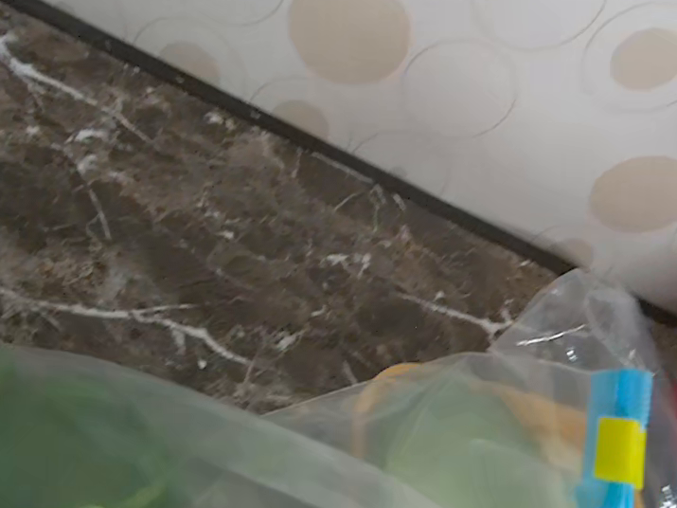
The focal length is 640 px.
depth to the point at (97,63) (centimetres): 54.1
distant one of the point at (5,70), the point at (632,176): point at (632,176)
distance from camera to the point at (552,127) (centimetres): 58.7
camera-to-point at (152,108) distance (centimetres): 54.4
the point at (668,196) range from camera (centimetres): 62.5
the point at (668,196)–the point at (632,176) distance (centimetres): 4.7
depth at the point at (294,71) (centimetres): 59.0
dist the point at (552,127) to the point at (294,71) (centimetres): 24.4
